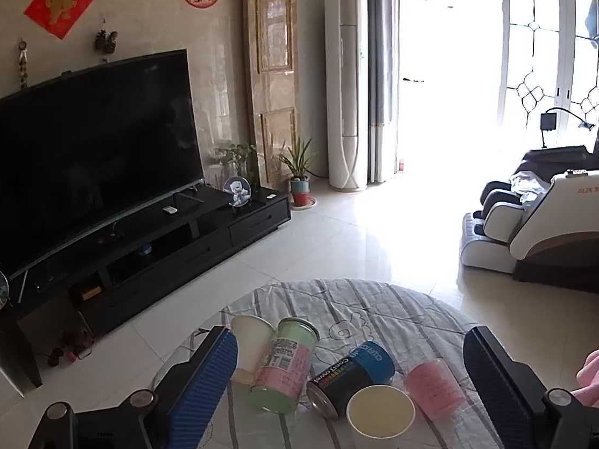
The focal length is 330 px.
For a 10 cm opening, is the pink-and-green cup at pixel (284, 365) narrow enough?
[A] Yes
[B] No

A

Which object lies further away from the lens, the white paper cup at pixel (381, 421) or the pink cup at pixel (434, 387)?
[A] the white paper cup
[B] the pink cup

B

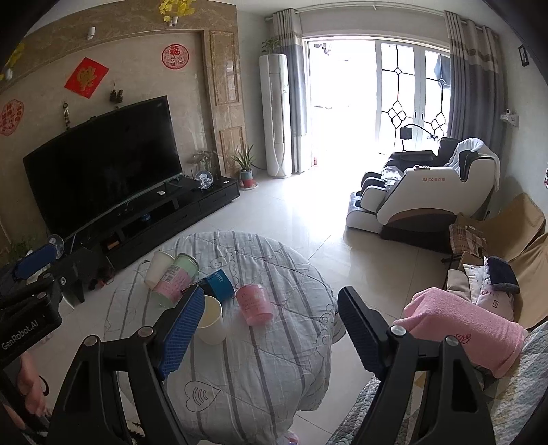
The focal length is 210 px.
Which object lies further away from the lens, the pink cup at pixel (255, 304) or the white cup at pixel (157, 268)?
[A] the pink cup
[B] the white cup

B

